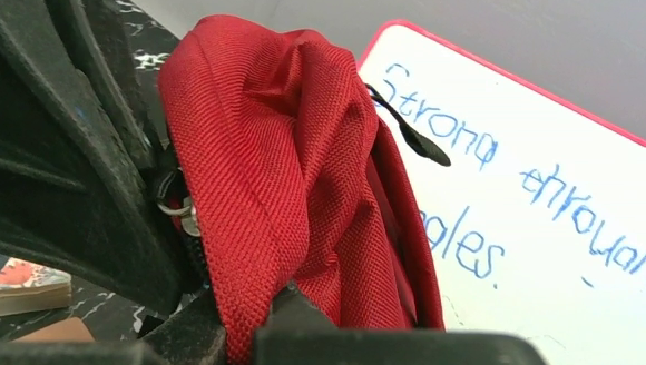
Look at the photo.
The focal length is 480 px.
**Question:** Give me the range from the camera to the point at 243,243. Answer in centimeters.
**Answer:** 9.5 centimeters

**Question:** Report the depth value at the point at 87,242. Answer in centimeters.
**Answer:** 11.3 centimeters

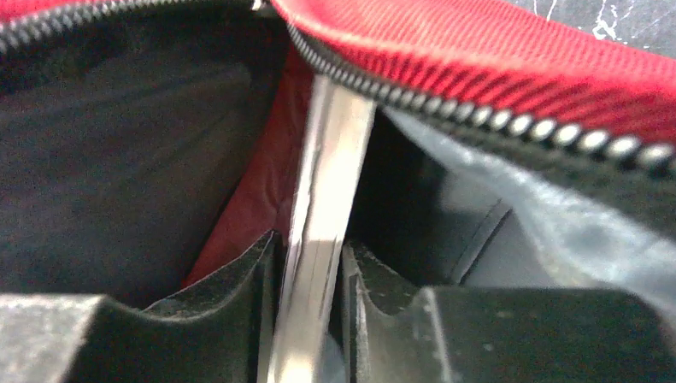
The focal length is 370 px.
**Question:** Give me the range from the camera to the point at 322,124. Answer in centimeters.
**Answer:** 12.2 centimeters

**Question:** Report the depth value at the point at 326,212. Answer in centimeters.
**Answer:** 12.7 centimeters

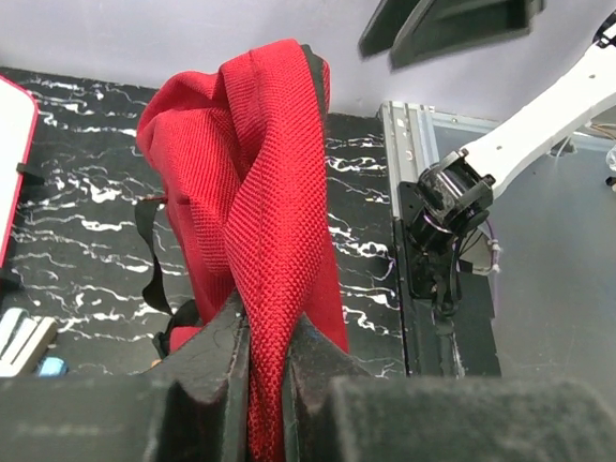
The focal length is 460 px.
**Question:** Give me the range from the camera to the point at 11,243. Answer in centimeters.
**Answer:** 55.3 centimeters

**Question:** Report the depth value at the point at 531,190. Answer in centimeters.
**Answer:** 78.8 centimeters

